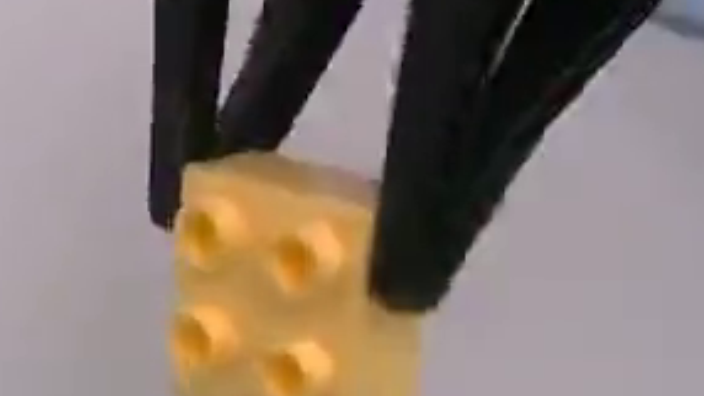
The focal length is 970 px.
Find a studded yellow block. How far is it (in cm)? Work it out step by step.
Location: (289, 316)
Edge pixels: (171, 317), (421, 337)
Span in the image = √((421 - 171)² + (337 - 317)²) = 251 px
True span ≈ 3.6 cm
Depth = focal length × true span / span in the image = 970 × 3.6 / 251 = 13.9 cm
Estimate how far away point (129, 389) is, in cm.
34.1
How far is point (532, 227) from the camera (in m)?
0.416
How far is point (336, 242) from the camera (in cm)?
12.7
